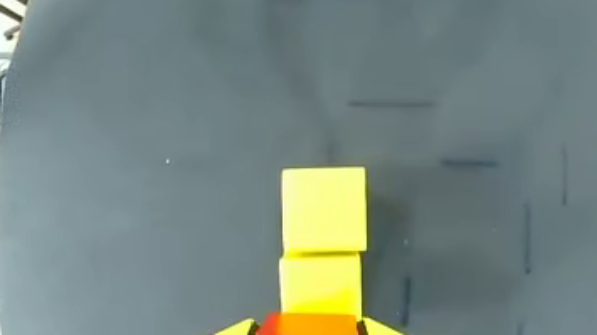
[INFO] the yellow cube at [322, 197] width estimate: 2.9cm
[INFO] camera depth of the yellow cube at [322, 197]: 12.4cm
